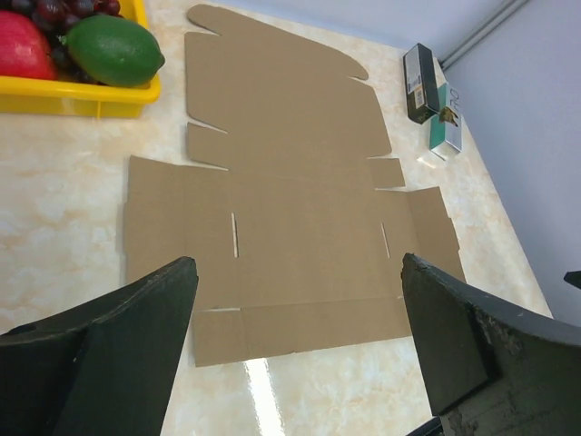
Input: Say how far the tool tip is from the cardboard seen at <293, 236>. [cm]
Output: 33.9 centimetres
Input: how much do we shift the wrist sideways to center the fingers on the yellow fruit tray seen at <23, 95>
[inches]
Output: Left by 10.6 inches
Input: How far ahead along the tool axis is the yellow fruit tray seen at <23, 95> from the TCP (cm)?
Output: 22.9 centimetres
